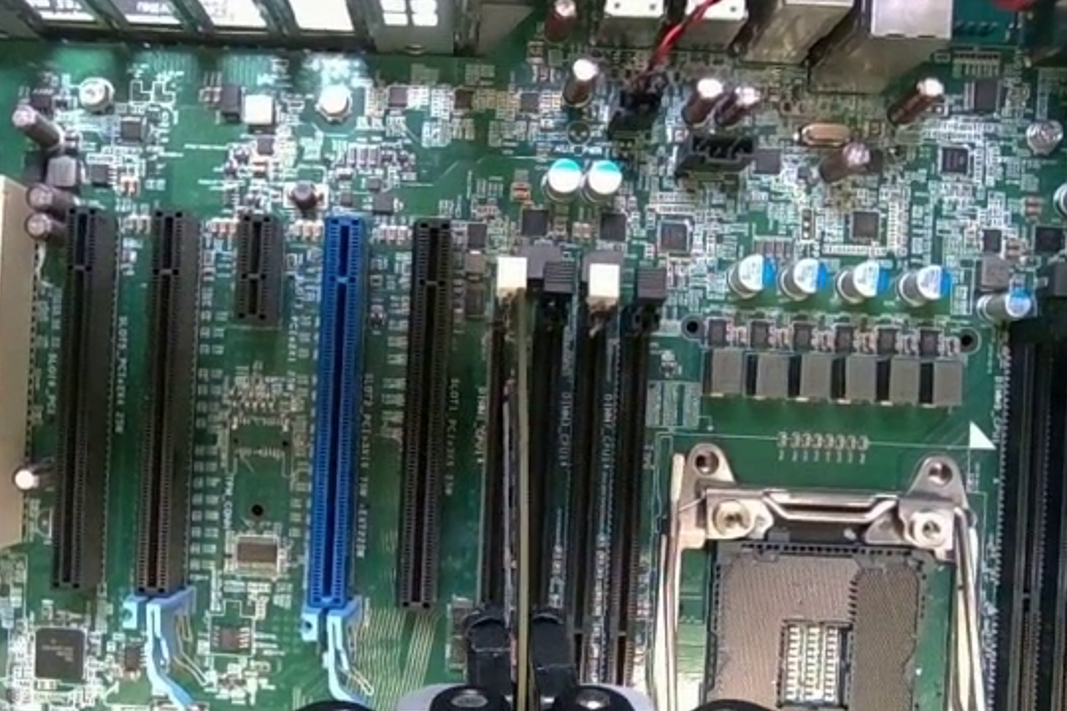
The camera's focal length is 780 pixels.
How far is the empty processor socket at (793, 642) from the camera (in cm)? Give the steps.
True size ~ 4.8 cm
Opposite edges: (713, 634), (913, 655)
Apparent size = sqrt((913 - 713)**2 + (655 - 634)**2) = 201 px
Distance from the camera = focal length * true size / apparent size = 780 * 4.8 / 201 = 18.6 cm
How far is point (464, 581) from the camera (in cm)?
18.7
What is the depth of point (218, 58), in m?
0.188
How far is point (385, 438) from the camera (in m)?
0.188
